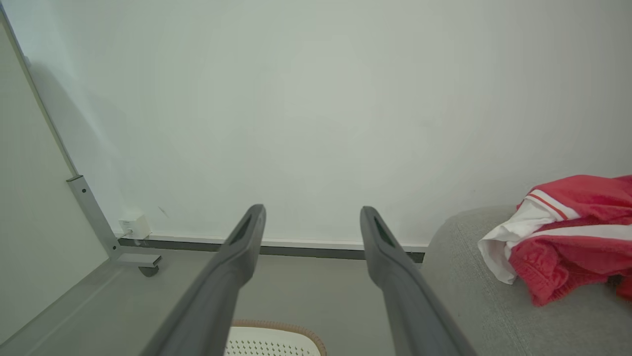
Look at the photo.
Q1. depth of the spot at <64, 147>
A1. 0.692 m

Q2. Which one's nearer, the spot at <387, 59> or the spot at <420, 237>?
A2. the spot at <387, 59>

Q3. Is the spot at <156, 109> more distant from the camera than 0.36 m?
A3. yes

